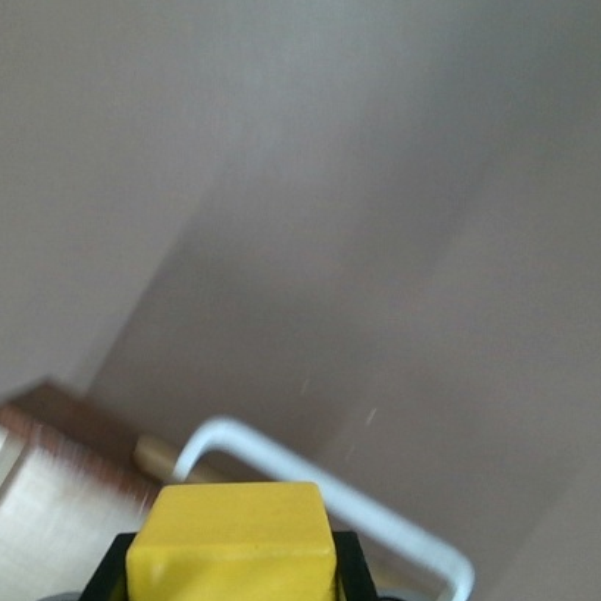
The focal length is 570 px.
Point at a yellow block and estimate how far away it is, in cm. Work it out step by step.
Location: (229, 562)
Edge pixels: (128, 592), (334, 592)
Apparent size = 334 - 128 = 206 px
Real size ≈ 4.7 cm
Depth = focal length × real size / apparent size = 570 × 4.7 / 206 = 13.0 cm
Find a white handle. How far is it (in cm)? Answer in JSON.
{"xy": [222, 434], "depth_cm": 27.0}
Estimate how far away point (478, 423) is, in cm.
42.9
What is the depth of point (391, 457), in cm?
42.8
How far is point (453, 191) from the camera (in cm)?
39.8
